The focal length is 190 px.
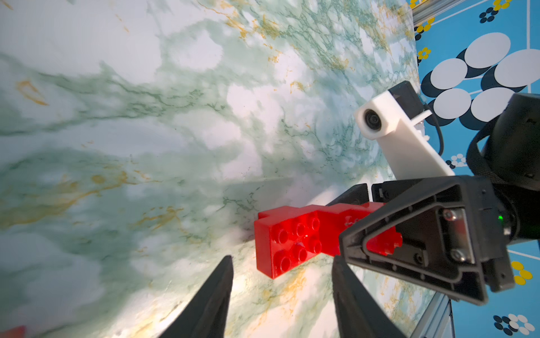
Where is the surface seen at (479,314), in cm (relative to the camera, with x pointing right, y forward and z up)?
(50.7, 47.8, -37.1)

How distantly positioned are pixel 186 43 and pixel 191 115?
4.8 cm

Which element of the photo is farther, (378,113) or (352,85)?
(352,85)

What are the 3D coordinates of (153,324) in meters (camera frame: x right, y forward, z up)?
(-0.072, 0.108, -0.089)

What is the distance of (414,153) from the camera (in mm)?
153

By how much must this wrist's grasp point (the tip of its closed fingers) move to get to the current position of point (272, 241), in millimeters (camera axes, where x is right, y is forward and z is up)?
(-4, 27, 0)

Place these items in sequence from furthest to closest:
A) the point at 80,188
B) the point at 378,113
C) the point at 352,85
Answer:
the point at 352,85
the point at 378,113
the point at 80,188

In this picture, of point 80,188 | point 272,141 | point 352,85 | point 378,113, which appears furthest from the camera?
point 352,85

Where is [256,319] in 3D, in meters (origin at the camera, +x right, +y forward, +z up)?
(-0.018, 0.149, -0.119)

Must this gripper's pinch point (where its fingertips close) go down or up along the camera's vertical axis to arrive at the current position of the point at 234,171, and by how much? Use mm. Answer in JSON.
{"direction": "up", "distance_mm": 41}

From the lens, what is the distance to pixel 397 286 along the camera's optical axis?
31.8cm

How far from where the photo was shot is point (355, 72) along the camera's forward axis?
292 mm

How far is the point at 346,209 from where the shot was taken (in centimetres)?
13.9

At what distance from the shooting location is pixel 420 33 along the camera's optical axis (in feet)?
1.929

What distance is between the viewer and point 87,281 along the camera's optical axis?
9.4cm

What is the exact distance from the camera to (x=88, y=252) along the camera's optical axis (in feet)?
0.311

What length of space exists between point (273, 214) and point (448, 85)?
0.654 m

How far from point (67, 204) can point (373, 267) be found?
6.40 inches

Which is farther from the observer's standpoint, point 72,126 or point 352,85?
point 352,85

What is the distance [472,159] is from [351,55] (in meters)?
0.198

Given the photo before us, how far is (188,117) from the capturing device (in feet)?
0.428

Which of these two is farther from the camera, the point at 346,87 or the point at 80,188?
the point at 346,87

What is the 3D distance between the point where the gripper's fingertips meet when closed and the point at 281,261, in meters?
0.029

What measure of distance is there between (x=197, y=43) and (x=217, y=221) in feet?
0.402

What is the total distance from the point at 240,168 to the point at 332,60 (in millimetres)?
193

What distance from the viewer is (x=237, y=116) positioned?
15.5 centimetres

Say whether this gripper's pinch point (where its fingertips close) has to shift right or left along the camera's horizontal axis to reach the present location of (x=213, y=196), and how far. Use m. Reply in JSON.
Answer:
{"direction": "left", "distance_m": 0.048}
